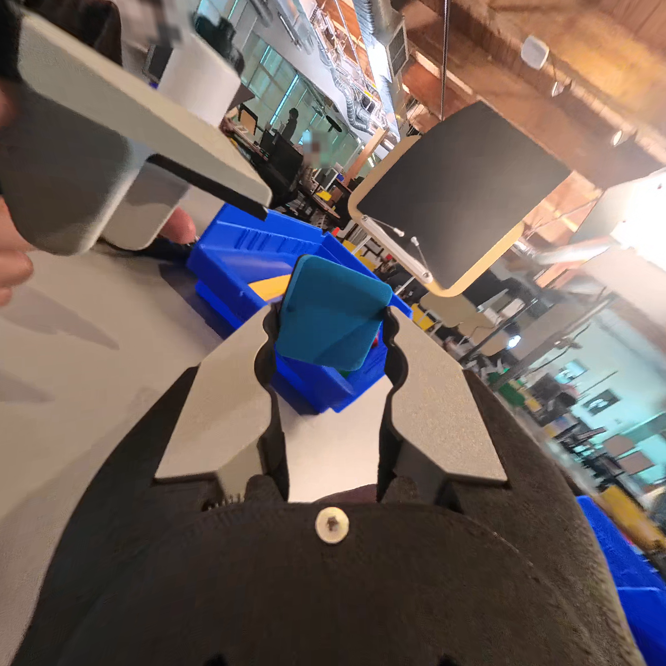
Question: Pixel (205,185) or pixel (240,443): which one is farther away from the camera?
Answer: pixel (205,185)

Question: Pixel (455,161) or pixel (24,1): which one is farther away from the camera?
Answer: pixel (24,1)

Question: Pixel (512,359) or pixel (382,530): which one is farther away from the camera?
Answer: pixel (512,359)

Question: please estimate depth for pixel (287,8)
Measure in mm. Spell it out.
Answer: four thousand nine hundred eighty-seven millimetres

Question: Now find how far pixel (24,1) is from pixel (240,443). Measure in mm. Spell it out.
Answer: two thousand seven hundred sixteen millimetres

Question: Distance, pixel (512,359) to pixel (205,185) (mm)? Spell it out.
Answer: four thousand four hundred twelve millimetres

